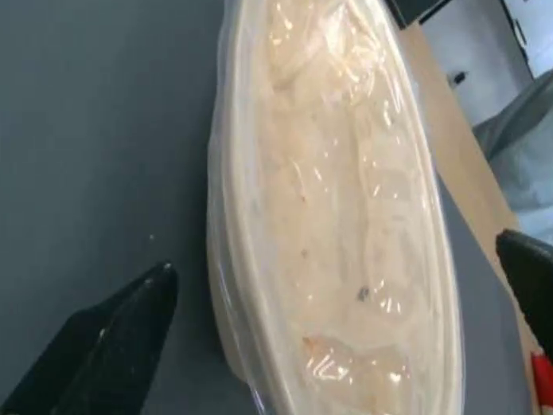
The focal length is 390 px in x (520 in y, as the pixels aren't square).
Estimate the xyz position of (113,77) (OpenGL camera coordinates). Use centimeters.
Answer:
(-6.4, 3.8, -15.7)

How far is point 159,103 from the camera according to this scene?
0.170m

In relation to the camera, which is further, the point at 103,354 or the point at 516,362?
the point at 516,362

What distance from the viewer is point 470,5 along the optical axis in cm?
220.4

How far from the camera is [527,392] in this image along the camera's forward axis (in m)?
0.475

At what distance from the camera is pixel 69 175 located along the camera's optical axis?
0.133 m

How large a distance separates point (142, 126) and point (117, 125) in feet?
0.035

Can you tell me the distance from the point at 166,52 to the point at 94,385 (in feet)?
0.430

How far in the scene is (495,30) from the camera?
2.144 meters

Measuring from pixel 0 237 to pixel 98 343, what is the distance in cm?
5.2

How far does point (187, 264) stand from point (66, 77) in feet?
0.216

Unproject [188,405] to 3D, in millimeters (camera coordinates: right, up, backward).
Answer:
(-31, -53, -138)

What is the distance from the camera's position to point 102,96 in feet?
0.494

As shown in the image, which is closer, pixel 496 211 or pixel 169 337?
pixel 169 337

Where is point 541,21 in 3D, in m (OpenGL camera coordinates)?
(1.379, 0.728, -1.936)

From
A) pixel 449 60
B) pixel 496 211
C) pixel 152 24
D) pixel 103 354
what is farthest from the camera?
pixel 449 60

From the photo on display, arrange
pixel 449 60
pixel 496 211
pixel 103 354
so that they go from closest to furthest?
pixel 103 354 → pixel 496 211 → pixel 449 60

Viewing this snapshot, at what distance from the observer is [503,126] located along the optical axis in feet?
3.311

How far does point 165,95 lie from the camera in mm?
174

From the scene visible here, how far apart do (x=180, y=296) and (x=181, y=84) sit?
0.249ft

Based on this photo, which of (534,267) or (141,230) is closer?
(534,267)

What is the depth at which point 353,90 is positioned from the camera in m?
0.198
